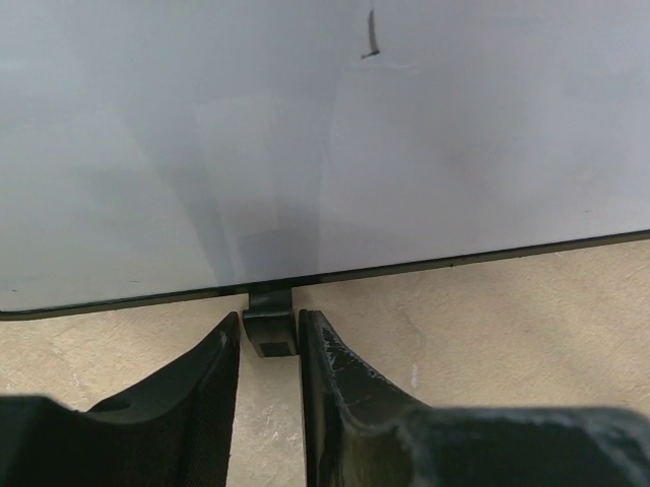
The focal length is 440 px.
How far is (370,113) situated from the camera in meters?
0.078

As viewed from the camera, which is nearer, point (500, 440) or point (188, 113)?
point (500, 440)

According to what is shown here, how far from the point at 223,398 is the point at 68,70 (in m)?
0.075

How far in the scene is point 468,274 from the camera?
0.527ft

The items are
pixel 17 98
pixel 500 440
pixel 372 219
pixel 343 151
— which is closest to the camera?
pixel 500 440

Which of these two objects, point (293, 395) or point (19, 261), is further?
point (293, 395)

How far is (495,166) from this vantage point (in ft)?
0.320

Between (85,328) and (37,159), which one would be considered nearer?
(37,159)

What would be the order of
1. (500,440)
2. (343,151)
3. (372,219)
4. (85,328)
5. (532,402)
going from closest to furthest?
(500,440) < (343,151) < (372,219) < (85,328) < (532,402)

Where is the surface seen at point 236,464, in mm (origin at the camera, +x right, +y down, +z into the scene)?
(-33, 82, 158)

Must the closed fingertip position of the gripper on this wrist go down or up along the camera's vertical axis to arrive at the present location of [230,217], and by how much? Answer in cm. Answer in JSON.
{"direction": "up", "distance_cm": 3.2}

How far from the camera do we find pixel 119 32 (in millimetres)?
57

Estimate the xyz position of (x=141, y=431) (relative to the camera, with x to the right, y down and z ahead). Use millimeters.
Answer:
(-21, 22, 48)

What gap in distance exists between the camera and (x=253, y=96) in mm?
70

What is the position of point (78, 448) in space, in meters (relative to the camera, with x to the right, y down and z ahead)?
(-0.024, 0.020, 0.041)

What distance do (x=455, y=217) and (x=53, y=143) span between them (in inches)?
3.57

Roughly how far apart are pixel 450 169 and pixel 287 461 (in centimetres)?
12.4

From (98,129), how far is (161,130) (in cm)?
1.0

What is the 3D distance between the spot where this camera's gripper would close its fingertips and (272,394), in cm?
3.0

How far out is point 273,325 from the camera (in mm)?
128

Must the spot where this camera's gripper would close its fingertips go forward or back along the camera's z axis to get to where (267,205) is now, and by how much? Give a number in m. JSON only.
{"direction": "back", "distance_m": 0.051}

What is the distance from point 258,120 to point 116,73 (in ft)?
0.076

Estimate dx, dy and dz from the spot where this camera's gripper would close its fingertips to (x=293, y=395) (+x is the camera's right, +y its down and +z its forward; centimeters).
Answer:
(0.5, 2.9, 1.0)

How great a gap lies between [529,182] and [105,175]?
0.304 ft

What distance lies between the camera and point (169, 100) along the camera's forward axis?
68 millimetres

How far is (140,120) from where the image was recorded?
7.0cm

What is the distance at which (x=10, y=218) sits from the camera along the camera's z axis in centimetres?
8.6
